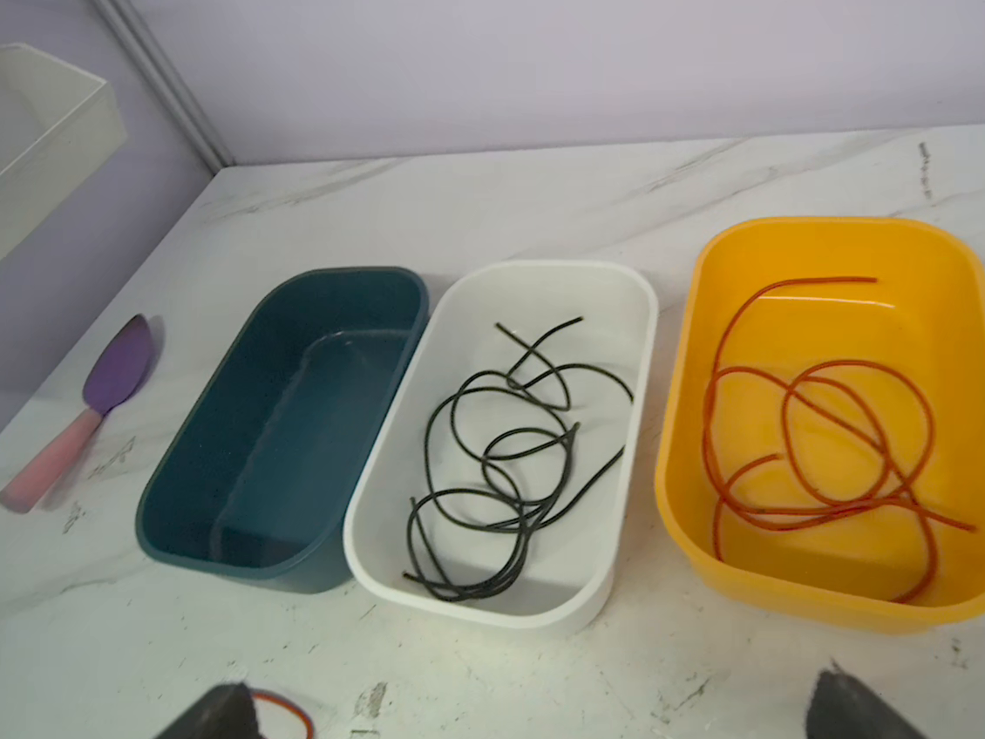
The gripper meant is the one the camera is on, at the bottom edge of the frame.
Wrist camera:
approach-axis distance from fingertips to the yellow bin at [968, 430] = 210 mm
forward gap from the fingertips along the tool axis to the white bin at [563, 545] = 225 mm
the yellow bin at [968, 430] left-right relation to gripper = right
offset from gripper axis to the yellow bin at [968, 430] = 245 mm right, 84 mm down
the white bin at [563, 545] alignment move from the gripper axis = 27 mm right, 171 mm down
